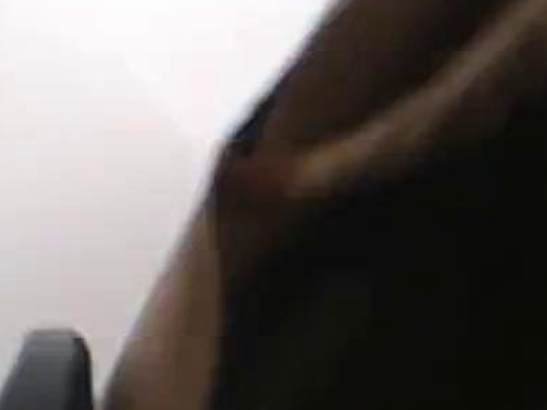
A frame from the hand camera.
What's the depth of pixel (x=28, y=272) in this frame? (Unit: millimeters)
383 millimeters
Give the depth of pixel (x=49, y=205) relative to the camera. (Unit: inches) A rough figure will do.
15 inches
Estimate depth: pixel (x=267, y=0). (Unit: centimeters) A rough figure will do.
45 centimeters
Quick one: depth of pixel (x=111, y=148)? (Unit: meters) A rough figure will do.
0.41 meters
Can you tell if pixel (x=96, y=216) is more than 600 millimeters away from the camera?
no
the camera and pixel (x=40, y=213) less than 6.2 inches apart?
no
